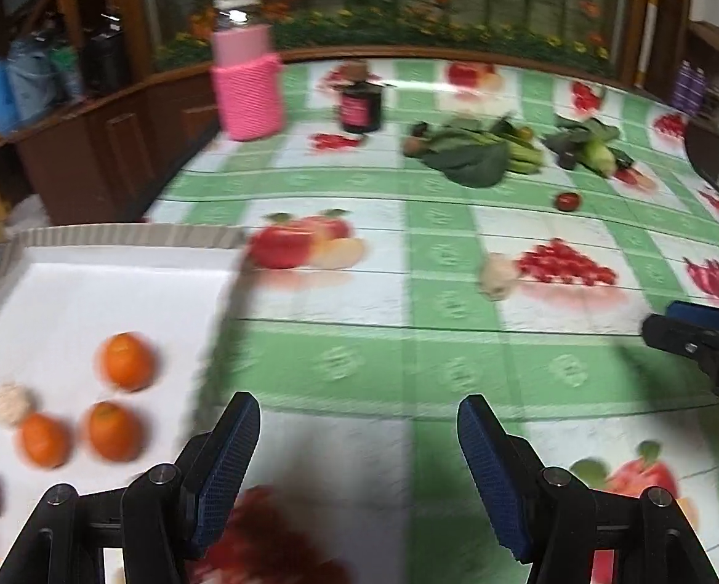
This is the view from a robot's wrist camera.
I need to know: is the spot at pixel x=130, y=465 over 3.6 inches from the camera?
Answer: Yes
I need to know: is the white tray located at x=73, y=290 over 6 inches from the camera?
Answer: Yes
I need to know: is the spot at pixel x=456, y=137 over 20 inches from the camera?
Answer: No
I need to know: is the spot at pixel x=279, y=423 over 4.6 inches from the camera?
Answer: Yes
